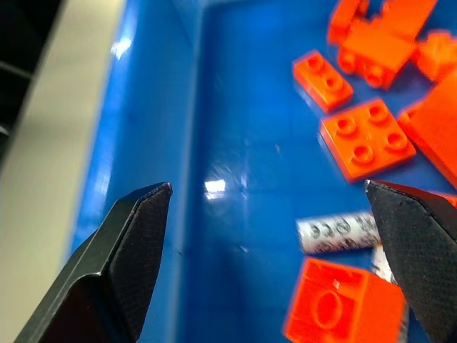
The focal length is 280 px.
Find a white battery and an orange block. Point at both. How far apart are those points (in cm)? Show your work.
White battery: pixel (348, 231), depth ≈ 11.2 cm
Orange block: pixel (364, 137), depth ≈ 12.7 cm
Gap across the image ≈ 4.2 cm
Depth gap = 12.7 - 11.2 = 1.5 cm
Total distance = √(gap across the image² + depth gap²) = √(4.2² + 1.5²) = 4.5 cm
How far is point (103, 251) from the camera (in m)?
0.062
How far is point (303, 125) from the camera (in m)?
0.143
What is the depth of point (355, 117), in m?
0.130
